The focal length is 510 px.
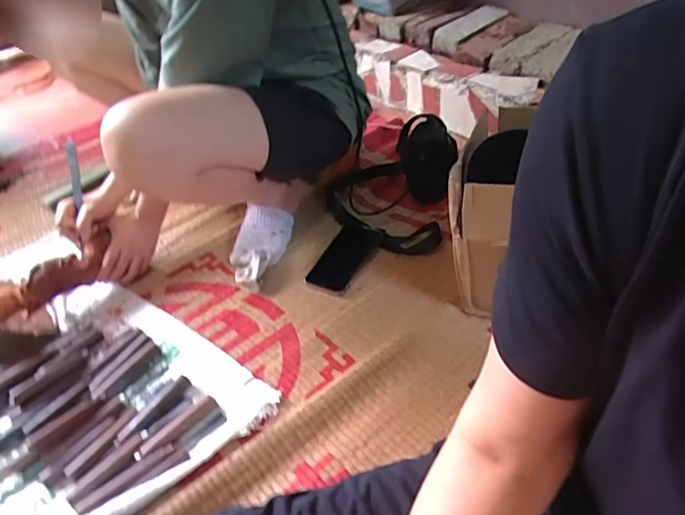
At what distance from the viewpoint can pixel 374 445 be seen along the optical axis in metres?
0.614

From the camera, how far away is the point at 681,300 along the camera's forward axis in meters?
0.195

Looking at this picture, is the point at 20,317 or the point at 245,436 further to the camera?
the point at 20,317

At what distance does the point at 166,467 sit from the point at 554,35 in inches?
42.97

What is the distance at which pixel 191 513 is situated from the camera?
1.836ft

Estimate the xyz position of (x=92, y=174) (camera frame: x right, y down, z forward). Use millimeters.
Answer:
(-580, -193, 1174)

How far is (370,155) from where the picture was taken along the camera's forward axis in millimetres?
1108

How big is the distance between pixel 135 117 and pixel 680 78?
1.849ft

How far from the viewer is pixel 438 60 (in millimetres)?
1122

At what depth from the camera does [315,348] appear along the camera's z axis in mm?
740

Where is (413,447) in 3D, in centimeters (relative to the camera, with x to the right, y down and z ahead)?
(8.5, 22.7, 60.8)

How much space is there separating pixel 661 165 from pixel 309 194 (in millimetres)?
865

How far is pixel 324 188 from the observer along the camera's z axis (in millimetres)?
989

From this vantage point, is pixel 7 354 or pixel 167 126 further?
pixel 7 354

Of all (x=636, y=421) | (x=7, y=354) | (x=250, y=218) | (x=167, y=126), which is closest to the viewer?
(x=636, y=421)

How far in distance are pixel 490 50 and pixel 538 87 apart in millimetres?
170

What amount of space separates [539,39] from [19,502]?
1.201m

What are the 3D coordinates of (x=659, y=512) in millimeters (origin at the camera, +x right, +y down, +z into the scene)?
(156, 125, 249)

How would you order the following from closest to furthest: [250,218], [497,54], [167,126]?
1. [167,126]
2. [250,218]
3. [497,54]

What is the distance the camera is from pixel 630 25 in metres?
0.205

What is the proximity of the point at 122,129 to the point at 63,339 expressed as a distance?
377 millimetres

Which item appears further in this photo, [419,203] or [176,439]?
[419,203]

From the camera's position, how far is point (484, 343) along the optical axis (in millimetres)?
704
